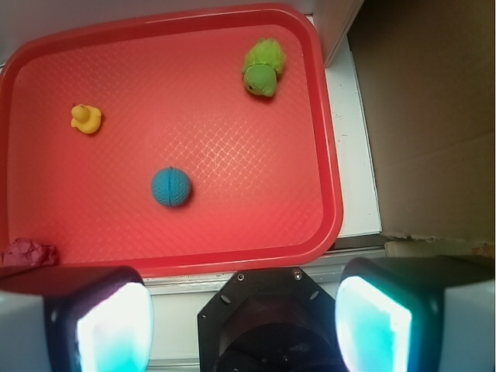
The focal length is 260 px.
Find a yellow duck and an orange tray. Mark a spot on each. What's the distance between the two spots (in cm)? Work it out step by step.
Yellow duck: at (87, 116), depth ≈ 29.0 cm
Orange tray: at (163, 77), depth ≈ 30.6 cm
Gap across the image ≈ 10.0 cm
Depth gap = 30.6 − 29.0 = 1.6 cm
Distance = √(gap across the image² + depth gap²) = √(10.0² + 1.6²) = 10.1 cm
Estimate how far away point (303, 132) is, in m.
0.299
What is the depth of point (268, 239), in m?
0.291
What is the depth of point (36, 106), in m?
0.302
